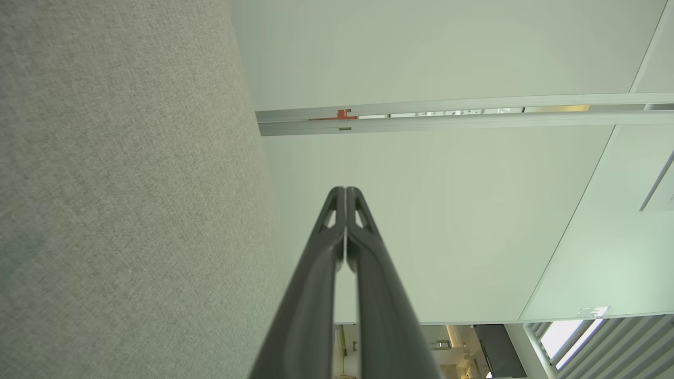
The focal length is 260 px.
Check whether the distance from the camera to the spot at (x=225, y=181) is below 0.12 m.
nope
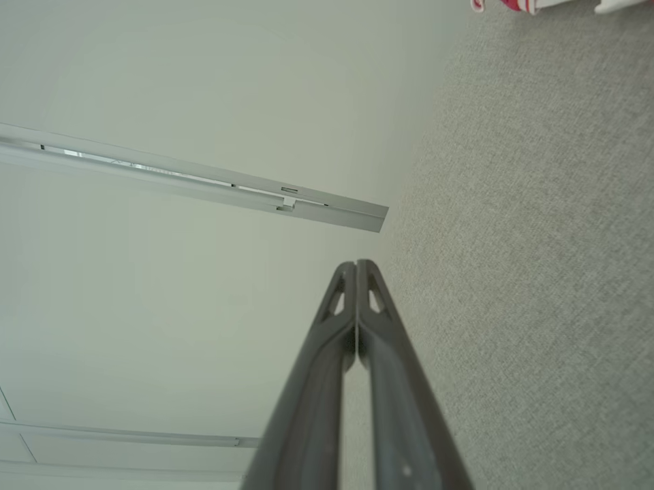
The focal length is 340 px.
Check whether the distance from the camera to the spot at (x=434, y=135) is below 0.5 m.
yep
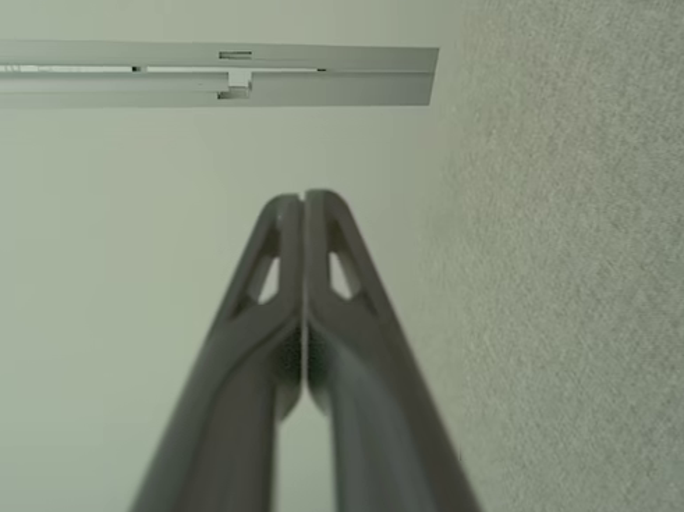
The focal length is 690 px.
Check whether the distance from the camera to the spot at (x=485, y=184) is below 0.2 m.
nope
